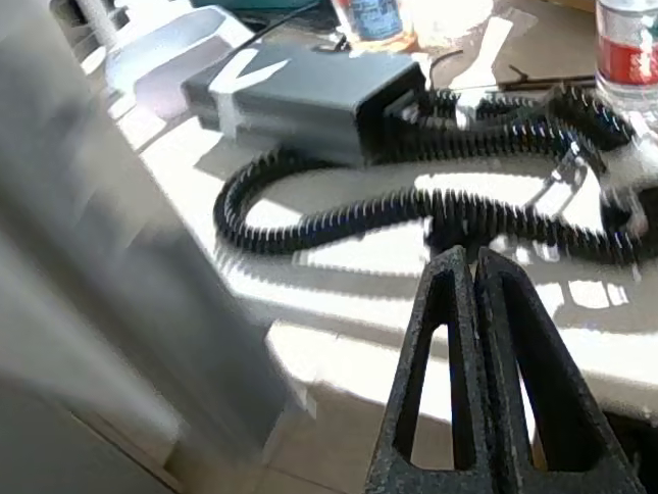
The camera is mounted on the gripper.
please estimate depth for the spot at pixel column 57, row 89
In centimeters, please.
It's roughly 28.5 cm from the lens.
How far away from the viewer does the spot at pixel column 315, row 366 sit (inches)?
The spot at pixel column 315, row 366 sits about 54.7 in away.
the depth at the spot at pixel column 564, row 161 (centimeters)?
I'd say 49.4 cm.
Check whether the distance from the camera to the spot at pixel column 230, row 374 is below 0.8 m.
yes
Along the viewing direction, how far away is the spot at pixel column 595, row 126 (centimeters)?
The spot at pixel column 595, row 126 sits about 37.4 cm away.
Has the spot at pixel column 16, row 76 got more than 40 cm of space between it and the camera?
no
